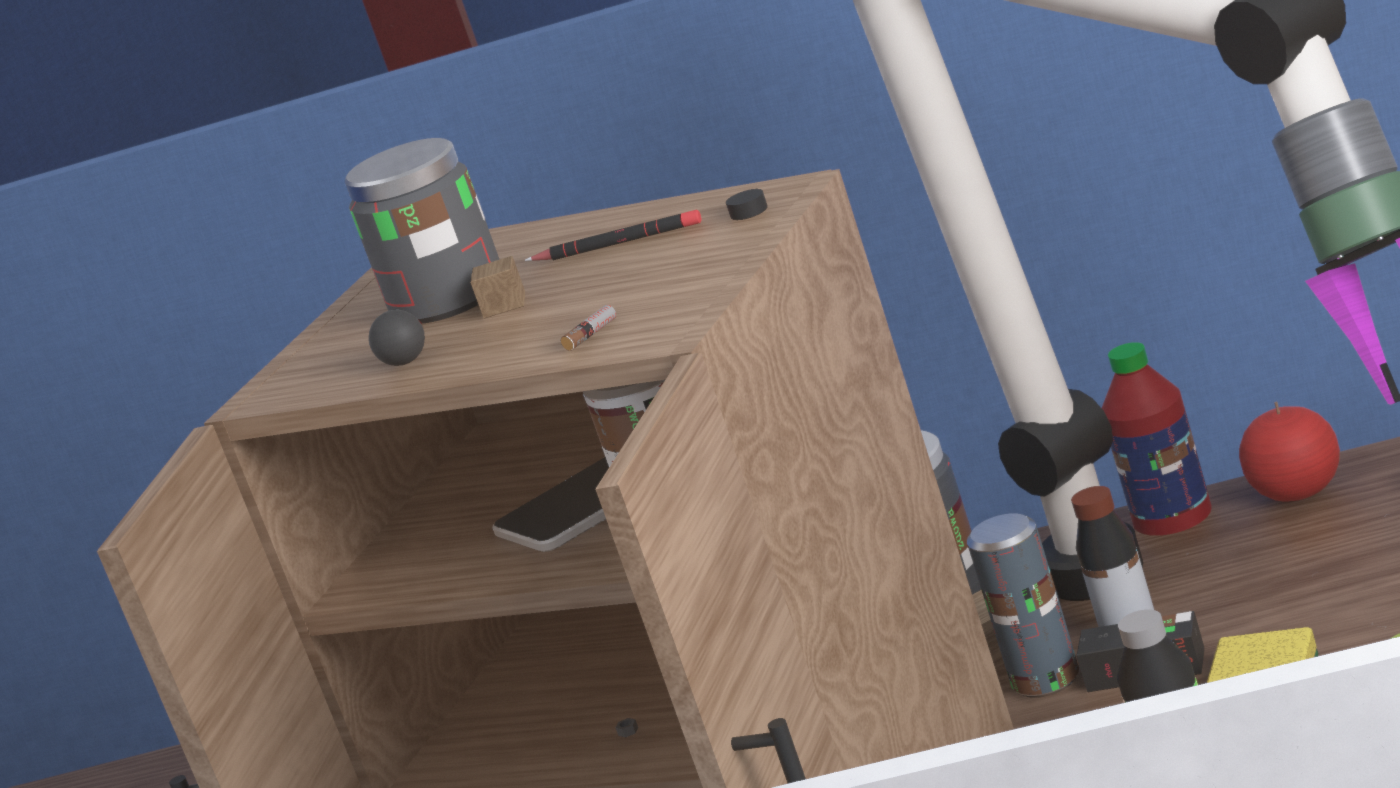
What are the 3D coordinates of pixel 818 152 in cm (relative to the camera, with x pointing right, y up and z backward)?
(10.9, 22.2, -267.5)

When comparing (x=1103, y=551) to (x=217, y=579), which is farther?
(x=1103, y=551)

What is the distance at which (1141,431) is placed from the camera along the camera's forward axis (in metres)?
2.33

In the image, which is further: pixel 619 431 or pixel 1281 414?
pixel 1281 414

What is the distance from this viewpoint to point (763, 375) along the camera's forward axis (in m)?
1.83

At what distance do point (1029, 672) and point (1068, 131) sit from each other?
65.9 cm

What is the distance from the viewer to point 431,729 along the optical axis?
81.55 inches

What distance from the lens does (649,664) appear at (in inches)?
81.31

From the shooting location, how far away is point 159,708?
295.4 cm

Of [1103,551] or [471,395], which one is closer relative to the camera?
[471,395]

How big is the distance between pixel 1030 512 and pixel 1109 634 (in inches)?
24.97

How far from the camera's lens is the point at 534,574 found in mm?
1893

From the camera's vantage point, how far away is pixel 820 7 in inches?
103.20

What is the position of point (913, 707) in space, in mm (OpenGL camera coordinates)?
(145, -213, -1973)

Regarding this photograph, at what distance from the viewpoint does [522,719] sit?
2.05 metres

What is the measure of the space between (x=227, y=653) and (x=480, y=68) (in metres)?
0.94

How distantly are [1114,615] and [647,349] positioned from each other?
0.57m
